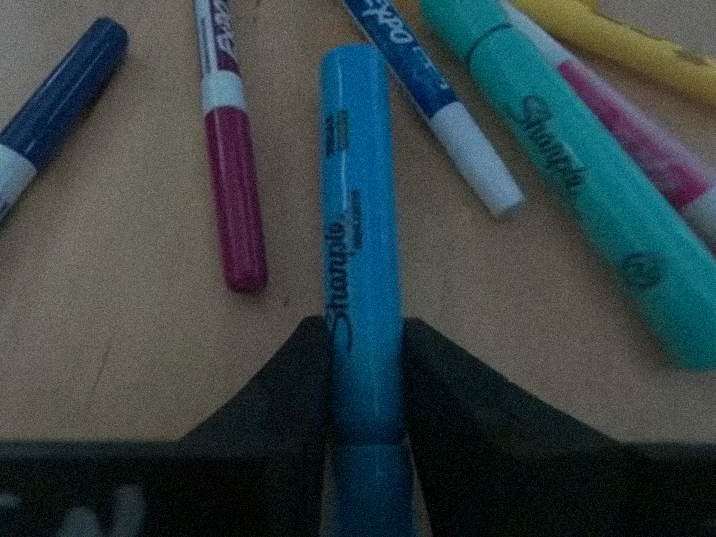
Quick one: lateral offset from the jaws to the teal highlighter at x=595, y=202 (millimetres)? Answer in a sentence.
I need to move sideways to line up with the teal highlighter at x=595, y=202, and the move is 56 millimeters to the right.
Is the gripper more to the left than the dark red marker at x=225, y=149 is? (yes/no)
no
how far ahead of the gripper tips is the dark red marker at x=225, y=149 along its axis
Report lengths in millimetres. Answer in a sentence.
The along-axis distance from the fingertips to the dark red marker at x=225, y=149 works out to 21 millimeters.
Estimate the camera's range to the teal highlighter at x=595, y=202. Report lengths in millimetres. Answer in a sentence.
The z-distance from the camera to the teal highlighter at x=595, y=202 is 111 millimeters.
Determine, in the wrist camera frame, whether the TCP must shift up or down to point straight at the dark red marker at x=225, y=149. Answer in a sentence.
Aiming the end effector at the dark red marker at x=225, y=149 requires, in the camera image, a move up.
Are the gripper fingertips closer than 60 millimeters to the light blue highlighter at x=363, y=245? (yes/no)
yes
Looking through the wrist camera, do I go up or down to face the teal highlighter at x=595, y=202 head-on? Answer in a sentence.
In the wrist camera image, pointing straight at the teal highlighter at x=595, y=202 requires the gripper to move up.
